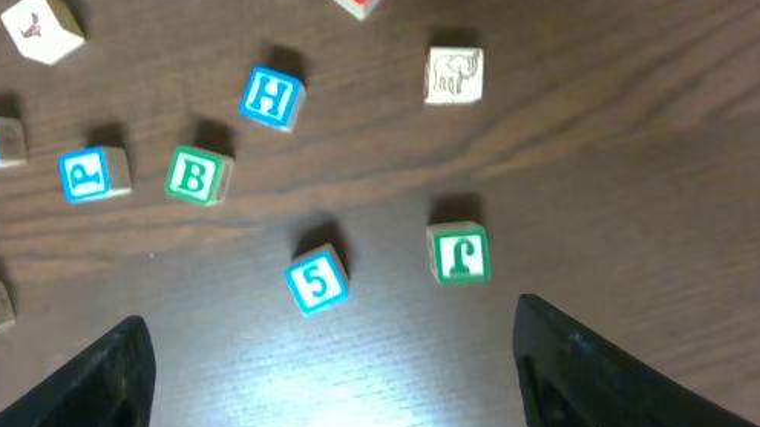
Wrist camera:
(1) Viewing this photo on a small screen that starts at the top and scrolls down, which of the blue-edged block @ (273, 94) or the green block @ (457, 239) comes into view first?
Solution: the blue-edged block
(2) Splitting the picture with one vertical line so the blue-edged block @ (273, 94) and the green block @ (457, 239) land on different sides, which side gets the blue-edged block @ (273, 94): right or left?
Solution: left
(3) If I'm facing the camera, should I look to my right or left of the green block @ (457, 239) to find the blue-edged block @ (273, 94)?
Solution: right
